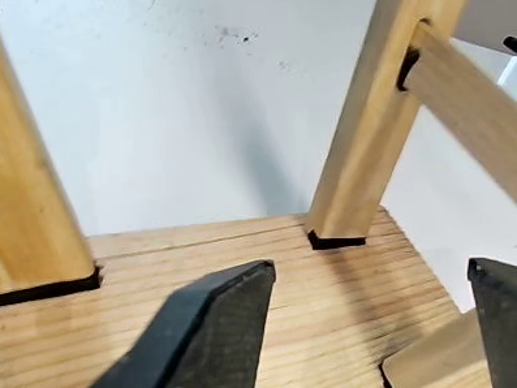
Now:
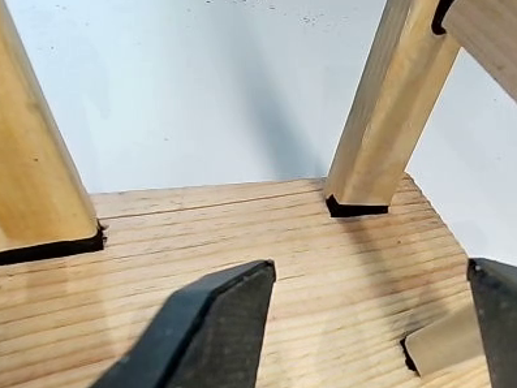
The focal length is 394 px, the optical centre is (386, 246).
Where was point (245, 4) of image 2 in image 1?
[223, 50]
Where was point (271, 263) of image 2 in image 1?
on the gripper
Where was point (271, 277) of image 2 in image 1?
on the gripper
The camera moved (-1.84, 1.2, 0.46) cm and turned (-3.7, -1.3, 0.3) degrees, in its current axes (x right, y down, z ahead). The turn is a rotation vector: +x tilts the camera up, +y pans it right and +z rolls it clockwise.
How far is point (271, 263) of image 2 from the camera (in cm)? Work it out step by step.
Same point in image 1: it moves with the camera, so can't triangulate
Depth by eye ≈ 10.6 cm
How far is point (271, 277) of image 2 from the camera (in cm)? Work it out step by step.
Same point in image 1: it moves with the camera, so can't triangulate
Depth by eye ≈ 10.5 cm
